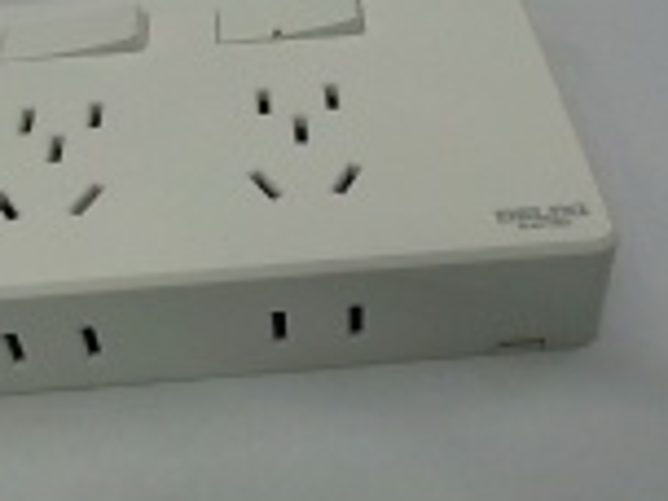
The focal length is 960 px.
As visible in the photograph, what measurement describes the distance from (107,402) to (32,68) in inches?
2.76

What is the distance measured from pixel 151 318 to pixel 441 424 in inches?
1.99

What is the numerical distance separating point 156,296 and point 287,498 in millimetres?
38

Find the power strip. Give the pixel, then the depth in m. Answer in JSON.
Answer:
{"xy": [2, 182], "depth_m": 0.166}

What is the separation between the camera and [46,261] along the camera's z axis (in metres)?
0.153

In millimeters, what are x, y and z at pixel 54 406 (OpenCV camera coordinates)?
(-48, 27, 161)

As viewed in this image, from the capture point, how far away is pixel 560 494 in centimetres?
14.7

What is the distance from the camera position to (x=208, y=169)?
16.7cm

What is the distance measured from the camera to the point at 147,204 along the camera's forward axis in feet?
0.528

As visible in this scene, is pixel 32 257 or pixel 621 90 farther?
pixel 621 90

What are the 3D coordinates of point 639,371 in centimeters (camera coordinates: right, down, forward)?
(5.2, 2.1, 16.3)

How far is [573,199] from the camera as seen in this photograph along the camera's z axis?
0.160 metres

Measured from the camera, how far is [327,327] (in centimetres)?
15.9

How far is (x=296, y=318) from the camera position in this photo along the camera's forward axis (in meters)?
0.157

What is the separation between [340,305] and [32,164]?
61 millimetres

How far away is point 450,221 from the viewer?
0.156 meters

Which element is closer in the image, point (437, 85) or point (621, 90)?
point (437, 85)
